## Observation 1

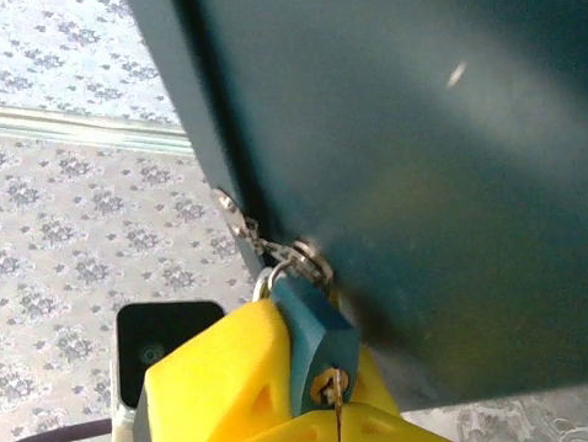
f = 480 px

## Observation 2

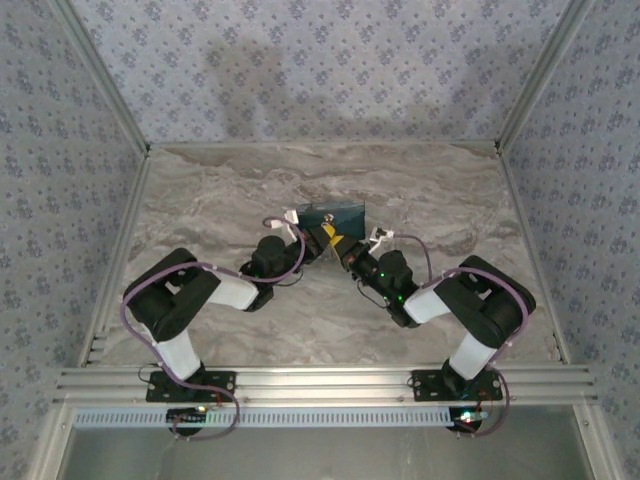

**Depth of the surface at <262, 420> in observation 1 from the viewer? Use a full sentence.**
The z-distance from the camera to the surface at <262, 420> in observation 1 is 0.089 m.

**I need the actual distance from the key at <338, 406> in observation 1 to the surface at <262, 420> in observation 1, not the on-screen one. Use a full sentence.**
The distance separating the key at <338, 406> in observation 1 and the surface at <262, 420> in observation 1 is roughly 0.015 m.

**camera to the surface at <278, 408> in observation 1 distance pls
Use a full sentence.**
The scene depth at the surface at <278, 408> in observation 1 is 0.090 m.

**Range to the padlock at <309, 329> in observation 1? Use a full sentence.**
The image puts the padlock at <309, 329> in observation 1 at a depth of 0.087 m.

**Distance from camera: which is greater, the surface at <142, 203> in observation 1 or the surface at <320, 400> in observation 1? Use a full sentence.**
Depth comparison of the surface at <142, 203> in observation 1 and the surface at <320, 400> in observation 1: the farther is the surface at <142, 203> in observation 1.

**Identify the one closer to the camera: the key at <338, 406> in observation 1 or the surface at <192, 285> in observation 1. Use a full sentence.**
From the camera's viewpoint, the closer of the key at <338, 406> in observation 1 and the surface at <192, 285> in observation 1 is the key at <338, 406> in observation 1.

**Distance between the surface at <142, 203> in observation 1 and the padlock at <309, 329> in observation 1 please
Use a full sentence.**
In the real scene, the surface at <142, 203> in observation 1 and the padlock at <309, 329> in observation 1 are separated by 0.765 m, point to point.

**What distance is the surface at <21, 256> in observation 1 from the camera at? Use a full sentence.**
The camera sees the surface at <21, 256> in observation 1 at a depth of 0.759 m.

